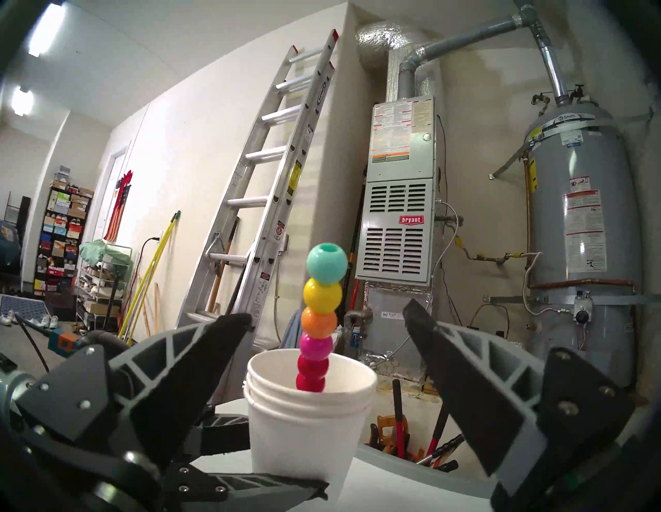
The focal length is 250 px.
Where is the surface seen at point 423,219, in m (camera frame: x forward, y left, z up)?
(1.158, -0.451, 0.147)

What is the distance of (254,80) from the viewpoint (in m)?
1.96

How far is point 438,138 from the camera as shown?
1.25 m

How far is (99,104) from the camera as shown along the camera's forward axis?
304.6cm

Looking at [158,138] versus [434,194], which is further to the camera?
[158,138]

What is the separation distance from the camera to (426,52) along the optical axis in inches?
53.91

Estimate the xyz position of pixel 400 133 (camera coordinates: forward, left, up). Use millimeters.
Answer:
(1297, -394, 628)

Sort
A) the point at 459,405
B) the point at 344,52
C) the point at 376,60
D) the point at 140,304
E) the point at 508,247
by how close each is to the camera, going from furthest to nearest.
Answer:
the point at 140,304, the point at 376,60, the point at 344,52, the point at 508,247, the point at 459,405

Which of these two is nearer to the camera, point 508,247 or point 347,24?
point 508,247

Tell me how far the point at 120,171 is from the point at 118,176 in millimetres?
89

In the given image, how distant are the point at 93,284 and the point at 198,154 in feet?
5.37

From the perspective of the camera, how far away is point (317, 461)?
0.13 metres

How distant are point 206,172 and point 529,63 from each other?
293.1 centimetres

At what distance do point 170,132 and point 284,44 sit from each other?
4.954 ft

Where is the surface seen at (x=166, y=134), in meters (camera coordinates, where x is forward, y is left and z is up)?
(2.498, 1.742, 1.262)

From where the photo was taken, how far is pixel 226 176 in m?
1.84

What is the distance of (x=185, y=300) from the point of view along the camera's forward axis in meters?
1.17

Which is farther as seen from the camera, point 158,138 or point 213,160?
point 158,138

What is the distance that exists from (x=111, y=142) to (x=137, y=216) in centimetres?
240.6

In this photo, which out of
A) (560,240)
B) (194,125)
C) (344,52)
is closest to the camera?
(560,240)

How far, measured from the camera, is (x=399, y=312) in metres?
1.28

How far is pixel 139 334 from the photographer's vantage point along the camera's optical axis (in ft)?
6.65

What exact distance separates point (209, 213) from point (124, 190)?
1.89 m
